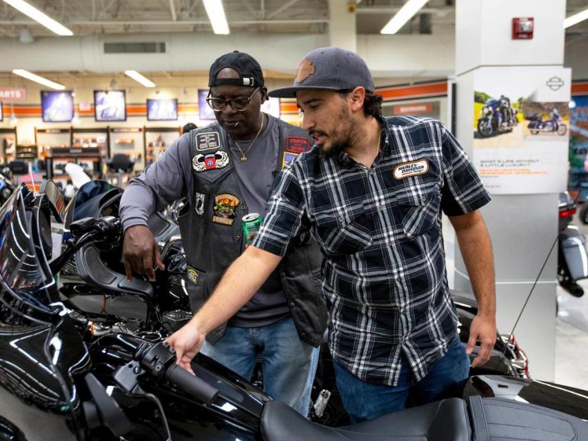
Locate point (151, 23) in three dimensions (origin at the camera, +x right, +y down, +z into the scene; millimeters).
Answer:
(-3031, -4202, 11838)

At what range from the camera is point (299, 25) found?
13.8 metres

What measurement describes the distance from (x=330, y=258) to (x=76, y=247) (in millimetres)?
685

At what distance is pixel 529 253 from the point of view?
337cm

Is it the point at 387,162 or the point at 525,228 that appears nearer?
the point at 387,162

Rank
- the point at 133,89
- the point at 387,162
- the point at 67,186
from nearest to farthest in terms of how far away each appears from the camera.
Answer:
the point at 387,162 < the point at 67,186 < the point at 133,89

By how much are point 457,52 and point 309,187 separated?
2.50 m

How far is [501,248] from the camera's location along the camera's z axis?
337cm

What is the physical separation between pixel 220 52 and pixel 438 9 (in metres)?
4.38

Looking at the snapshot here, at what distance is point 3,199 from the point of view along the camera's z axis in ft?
26.4

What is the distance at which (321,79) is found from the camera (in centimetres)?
142

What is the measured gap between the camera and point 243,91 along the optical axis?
1818mm

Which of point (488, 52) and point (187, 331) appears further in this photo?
point (488, 52)

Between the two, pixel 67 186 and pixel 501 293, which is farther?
pixel 67 186

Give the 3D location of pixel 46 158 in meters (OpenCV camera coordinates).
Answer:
(-4.28, -1.08, 9.60)

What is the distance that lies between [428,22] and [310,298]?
38.6 feet

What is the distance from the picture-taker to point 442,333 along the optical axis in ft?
5.23

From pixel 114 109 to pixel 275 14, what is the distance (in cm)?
570

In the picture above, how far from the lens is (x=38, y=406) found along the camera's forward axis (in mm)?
1075

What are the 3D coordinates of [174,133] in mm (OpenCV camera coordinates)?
(-3678, -2690, 17099)

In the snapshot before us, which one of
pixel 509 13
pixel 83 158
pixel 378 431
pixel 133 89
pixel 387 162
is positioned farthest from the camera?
pixel 133 89

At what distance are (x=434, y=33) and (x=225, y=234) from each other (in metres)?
11.4

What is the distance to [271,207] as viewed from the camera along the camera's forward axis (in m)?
1.52
